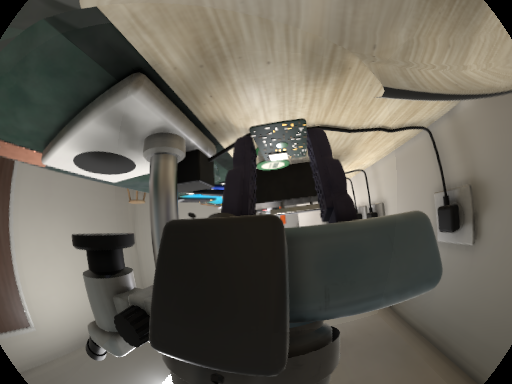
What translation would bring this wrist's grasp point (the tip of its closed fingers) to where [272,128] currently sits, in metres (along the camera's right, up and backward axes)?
(0.010, 0.006, 0.014)

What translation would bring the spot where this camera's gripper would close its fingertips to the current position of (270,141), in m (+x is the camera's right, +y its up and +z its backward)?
(0.010, 0.002, -0.001)

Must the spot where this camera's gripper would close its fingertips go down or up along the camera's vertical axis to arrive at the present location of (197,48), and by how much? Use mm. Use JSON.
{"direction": "up", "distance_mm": 59}

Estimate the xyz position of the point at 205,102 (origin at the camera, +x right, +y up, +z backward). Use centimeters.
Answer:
(-4.5, 8.0, -14.3)

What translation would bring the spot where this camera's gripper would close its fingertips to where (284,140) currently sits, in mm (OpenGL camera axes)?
(19, 3, 0)

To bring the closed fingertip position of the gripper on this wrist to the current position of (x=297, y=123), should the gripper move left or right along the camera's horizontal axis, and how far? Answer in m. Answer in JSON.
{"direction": "right", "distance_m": 0.024}

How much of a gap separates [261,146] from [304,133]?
0.031 meters

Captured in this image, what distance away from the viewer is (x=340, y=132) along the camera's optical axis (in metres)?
0.228

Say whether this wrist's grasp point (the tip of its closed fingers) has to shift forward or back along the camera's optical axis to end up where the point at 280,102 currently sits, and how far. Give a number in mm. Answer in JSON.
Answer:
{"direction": "forward", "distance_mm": 42}

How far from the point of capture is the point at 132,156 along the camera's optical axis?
175 millimetres

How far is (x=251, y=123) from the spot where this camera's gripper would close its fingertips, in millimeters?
90

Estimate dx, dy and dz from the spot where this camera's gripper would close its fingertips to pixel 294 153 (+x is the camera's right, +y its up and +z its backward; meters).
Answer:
(0.030, -0.002, -0.020)

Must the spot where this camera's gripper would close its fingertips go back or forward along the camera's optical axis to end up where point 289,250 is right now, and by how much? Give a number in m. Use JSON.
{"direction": "back", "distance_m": 0.062}

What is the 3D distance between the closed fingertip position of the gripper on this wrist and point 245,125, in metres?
0.093

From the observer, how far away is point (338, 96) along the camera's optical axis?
0.146 meters

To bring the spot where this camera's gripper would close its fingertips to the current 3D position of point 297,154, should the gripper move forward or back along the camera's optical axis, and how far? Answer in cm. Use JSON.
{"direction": "forward", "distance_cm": 2.2}

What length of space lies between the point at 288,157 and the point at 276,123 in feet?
0.161

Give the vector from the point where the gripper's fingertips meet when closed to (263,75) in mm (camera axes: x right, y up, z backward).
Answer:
(6, 58, -4)

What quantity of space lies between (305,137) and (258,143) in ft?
0.104

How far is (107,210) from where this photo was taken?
7.082 ft
